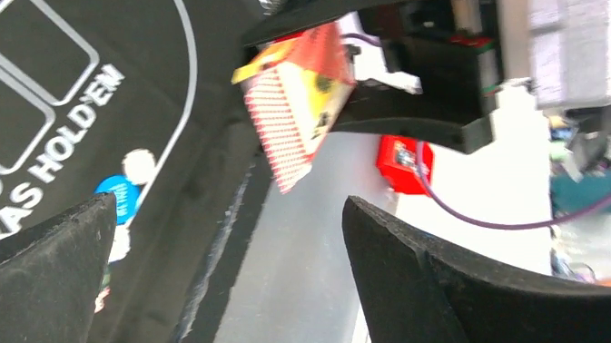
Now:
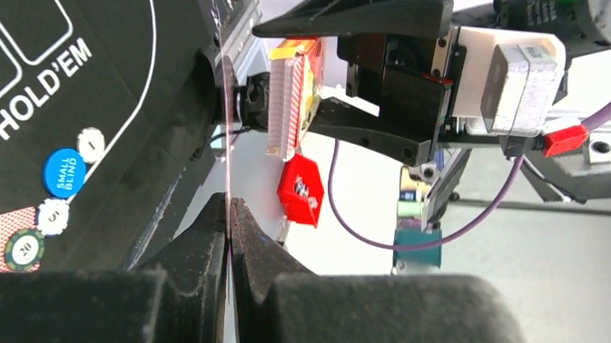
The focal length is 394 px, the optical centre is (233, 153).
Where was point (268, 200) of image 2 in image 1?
[368, 173]
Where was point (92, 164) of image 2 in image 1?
[144, 185]
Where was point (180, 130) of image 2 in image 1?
[238, 127]
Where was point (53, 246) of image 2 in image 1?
[118, 270]
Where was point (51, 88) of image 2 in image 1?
[86, 121]
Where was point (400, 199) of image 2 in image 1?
[553, 138]
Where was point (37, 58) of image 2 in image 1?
[65, 97]
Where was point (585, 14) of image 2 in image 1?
moved
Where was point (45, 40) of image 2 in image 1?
[71, 77]
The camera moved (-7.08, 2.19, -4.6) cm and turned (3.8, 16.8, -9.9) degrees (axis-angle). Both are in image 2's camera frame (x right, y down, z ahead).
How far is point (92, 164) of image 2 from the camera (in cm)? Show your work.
Same point in image 1: (144, 185)
Lens distortion: small
Corrected for the turn = (144, 185) rotated by (-3.8, -16.8, 9.9) degrees = (2, 188)
Parallax in x = 2 - 92 = -90 px
Pixels from centre = 2 - 233 = -231 px
Depth = (focal length · move right - pixels from centre · move ahead) / parallax = (394 · (-7.08) - (-231) · (-4.6)) / (-90) = (-2789.52 - 1062.6) / (-90) = -3852.12 / (-90) = 42.8 cm
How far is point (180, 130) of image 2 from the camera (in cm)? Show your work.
Same point in image 1: (238, 127)
Lens distortion: small
Corrected for the turn = (238, 127) rotated by (-3.8, -16.8, 9.9) degrees = (123, 144)
Parallax in x = 123 - 180 = -57 px
Pixels from centre = 123 - 233 = -110 px
Depth = (focal length · move right - pixels from centre · move ahead) / parallax = (394 · (-7.08) - (-110) · (-4.6)) / (-57) = (-2789.52 - 506) / (-57) = -3295.52 / (-57) = 57.8 cm
